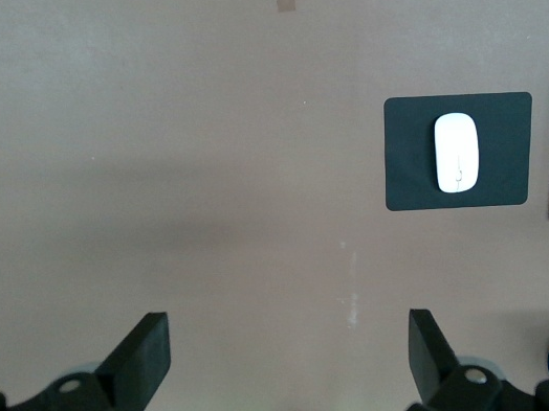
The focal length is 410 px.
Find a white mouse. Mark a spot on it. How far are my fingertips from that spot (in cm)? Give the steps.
Where the fingertips would meet: pixel (291, 317), depth ~ 16.4 cm
White mouse: pixel (456, 139), depth ~ 55.5 cm
Forward = object depth - fingertip depth = 55.5 - 16.4 = 39.1 cm
Right of the fingertips ~ 20.2 cm
Down from the fingertips ~ -9.6 cm
Total distance = sqrt(forward**2 + right**2 + down**2) = sqrt(39.1**2 + 20.2**2 + (-9.6)**2) = 45.0 cm
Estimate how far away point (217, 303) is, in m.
0.609
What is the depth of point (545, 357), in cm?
63.3
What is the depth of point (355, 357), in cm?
62.8
